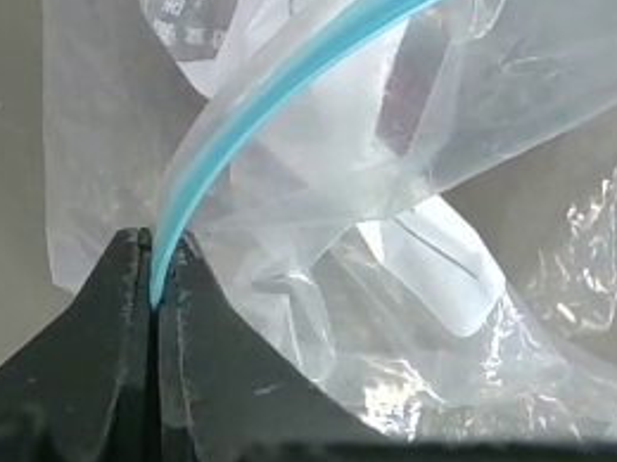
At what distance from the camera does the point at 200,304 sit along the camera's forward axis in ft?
0.368

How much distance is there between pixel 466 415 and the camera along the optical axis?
29.0 cm

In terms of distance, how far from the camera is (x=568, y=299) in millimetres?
297

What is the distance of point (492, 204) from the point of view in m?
0.287

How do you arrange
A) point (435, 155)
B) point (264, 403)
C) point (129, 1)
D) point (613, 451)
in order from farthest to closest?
point (435, 155) → point (129, 1) → point (264, 403) → point (613, 451)

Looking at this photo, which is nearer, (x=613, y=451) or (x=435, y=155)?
(x=613, y=451)

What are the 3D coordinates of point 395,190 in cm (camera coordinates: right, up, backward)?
(2.3, 1.2, -26.3)

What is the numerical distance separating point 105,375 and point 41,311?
19.0 cm

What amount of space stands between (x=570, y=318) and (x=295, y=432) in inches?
9.13

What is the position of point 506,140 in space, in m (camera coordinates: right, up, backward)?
(0.057, 0.027, -0.282)

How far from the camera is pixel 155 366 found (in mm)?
98

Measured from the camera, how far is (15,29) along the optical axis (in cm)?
25.3

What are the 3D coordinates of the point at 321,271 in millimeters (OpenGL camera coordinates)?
(3, -11, -265)

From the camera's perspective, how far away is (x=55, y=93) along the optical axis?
0.258 m

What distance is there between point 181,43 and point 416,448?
228 millimetres

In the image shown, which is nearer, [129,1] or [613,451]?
[613,451]

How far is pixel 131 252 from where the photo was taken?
133 millimetres

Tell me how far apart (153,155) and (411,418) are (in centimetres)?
10.7

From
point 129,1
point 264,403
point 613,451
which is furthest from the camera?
point 129,1

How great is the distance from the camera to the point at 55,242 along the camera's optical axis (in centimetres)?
26.6

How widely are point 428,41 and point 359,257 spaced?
0.063 metres

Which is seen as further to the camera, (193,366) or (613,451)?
(193,366)

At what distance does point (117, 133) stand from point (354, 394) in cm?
10.0
